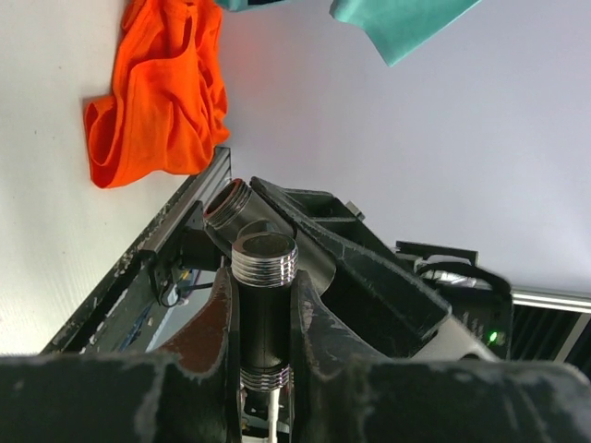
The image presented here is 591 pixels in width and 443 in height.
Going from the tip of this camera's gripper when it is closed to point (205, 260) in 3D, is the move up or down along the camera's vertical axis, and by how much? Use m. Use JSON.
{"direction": "down", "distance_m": 0.040}

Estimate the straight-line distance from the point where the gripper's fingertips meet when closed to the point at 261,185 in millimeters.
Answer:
57

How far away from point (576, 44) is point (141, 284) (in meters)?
0.771

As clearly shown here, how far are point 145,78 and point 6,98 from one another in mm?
180

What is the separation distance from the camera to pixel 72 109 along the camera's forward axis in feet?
1.104

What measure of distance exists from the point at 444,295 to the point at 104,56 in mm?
369

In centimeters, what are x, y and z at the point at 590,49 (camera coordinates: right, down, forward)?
(48.0, -28.1, 67.3)

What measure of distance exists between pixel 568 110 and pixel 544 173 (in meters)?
0.123

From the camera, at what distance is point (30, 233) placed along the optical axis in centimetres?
30.1

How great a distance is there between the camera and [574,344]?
288.4 centimetres

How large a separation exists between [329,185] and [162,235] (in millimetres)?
421

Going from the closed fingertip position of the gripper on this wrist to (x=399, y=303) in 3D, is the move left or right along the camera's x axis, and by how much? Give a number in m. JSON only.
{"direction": "right", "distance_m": 0.064}

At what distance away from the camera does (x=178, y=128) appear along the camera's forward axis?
1.597ft

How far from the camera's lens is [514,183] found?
81.3 centimetres

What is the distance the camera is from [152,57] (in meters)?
0.422

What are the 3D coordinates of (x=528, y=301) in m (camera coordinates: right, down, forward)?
(0.537, 0.185, 0.945)

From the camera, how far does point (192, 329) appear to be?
8.8cm

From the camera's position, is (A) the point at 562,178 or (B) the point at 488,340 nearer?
(B) the point at 488,340

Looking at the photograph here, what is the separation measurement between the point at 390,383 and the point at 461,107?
2.639ft

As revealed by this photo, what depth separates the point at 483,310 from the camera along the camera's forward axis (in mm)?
277

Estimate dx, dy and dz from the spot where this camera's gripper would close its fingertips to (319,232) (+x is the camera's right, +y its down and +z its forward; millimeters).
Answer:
(22, -14, 53)

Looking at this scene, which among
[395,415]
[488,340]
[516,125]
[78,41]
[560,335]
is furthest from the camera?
[560,335]

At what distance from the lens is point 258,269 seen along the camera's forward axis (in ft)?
0.373

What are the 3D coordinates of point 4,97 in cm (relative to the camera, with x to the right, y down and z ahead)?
(-20.2, -8.6, 26.3)

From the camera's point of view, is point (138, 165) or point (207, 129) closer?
point (138, 165)

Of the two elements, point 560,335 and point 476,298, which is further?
point 560,335

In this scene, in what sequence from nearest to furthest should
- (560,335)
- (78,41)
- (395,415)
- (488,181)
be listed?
(395,415), (78,41), (488,181), (560,335)
